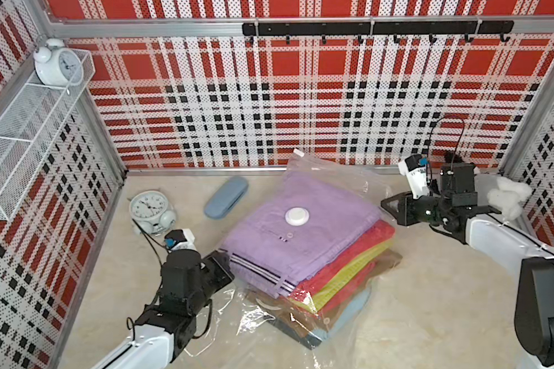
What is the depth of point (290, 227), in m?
0.915
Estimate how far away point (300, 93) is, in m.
1.090
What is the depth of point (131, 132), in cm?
117.0
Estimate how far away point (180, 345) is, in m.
0.639
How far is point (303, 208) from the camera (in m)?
0.932
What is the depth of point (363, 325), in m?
0.907
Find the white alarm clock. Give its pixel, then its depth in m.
(59, 66), 0.817 m
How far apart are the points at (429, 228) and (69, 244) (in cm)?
86.4
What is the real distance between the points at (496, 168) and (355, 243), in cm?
67.0
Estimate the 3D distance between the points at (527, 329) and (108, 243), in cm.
96.3
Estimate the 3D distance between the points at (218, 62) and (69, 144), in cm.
42.8
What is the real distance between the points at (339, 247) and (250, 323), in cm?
23.5
